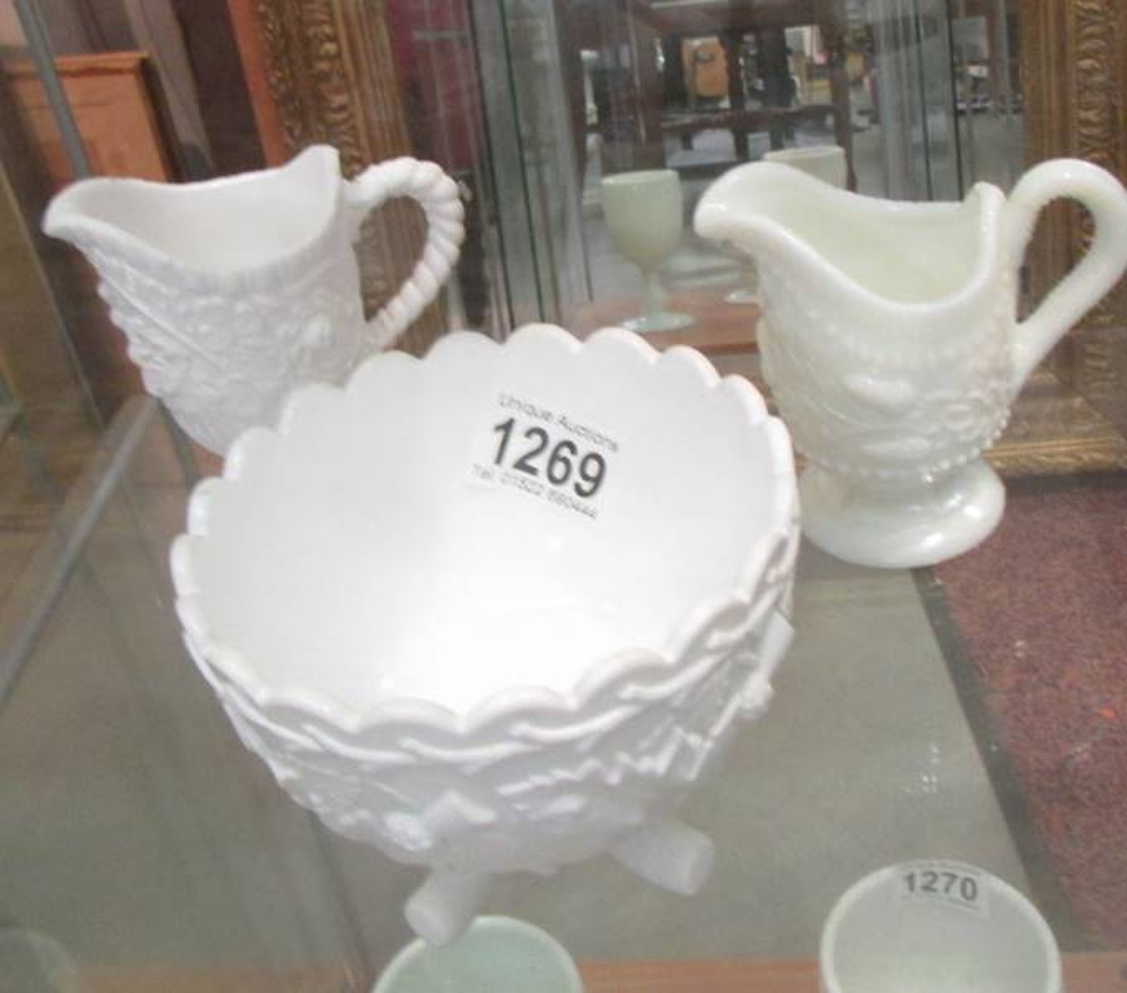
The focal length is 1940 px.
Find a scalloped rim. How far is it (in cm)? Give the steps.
Position in the image: (522, 692)
Edge pixels: (184, 633), (795, 484)
Size in pixels = sqrt((795 - 184)^2 + (633 - 484)^2) = 629 px
Real size ≈ 10.8 cm
Distance from the camera = focal length * real size / size in pixels = 1940 * 10.8 / 629 = 33.3 cm
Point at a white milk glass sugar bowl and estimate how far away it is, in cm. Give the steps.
Position in the image: (500, 599)
Edge pixels: (212, 679), (793, 525)
Size in pixels = sqrt((793 - 212)^2 + (679 - 525)^2) = 601 px
Real size ≈ 12.7 cm
Distance from the camera = focal length * real size / size in pixels = 1940 * 12.7 / 601 = 41.0 cm
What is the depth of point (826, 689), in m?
0.461
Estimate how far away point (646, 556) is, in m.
0.427
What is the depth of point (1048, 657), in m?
0.468
